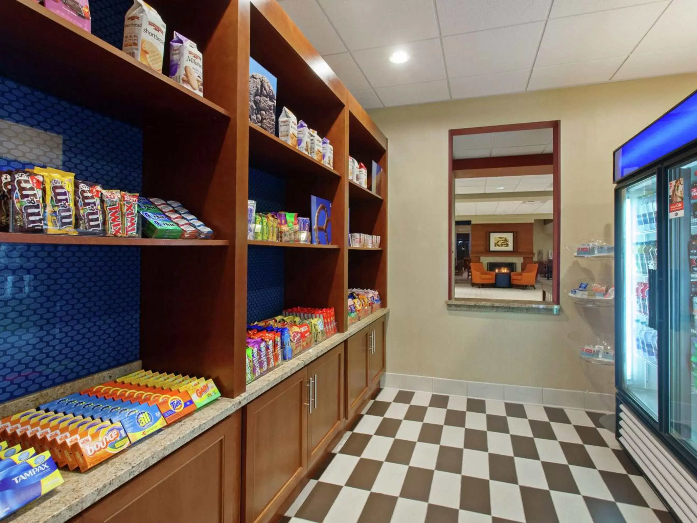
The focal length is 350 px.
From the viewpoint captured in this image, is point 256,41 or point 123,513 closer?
point 123,513

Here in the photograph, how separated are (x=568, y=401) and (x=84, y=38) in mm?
4148

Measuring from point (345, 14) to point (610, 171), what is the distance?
9.01ft

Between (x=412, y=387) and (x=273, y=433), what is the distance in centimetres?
233

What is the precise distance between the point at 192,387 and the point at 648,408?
2764 millimetres

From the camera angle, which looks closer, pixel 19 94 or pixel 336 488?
pixel 19 94

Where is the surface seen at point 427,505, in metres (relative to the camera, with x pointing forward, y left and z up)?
(2.00, -0.46, -1.42)

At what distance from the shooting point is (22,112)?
1.26 m

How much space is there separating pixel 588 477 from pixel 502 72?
10.5ft

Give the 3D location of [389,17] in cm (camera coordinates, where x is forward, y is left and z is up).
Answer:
(234, -28, 165)

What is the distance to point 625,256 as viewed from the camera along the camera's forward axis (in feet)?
8.47

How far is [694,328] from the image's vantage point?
188cm

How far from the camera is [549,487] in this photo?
2.13 metres

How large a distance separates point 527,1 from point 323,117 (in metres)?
1.52

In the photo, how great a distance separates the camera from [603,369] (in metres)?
3.18

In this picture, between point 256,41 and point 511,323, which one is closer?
point 256,41

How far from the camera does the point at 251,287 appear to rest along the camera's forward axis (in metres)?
2.50

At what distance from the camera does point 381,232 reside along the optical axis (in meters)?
3.79

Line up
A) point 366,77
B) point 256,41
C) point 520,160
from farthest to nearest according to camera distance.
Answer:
point 520,160, point 366,77, point 256,41

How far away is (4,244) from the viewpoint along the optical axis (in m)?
1.24

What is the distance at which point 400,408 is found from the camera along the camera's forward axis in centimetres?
330

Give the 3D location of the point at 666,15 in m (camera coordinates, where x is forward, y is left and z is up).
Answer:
(2.21, -2.11, 1.63)

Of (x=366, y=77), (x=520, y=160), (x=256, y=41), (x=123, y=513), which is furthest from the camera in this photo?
(x=520, y=160)
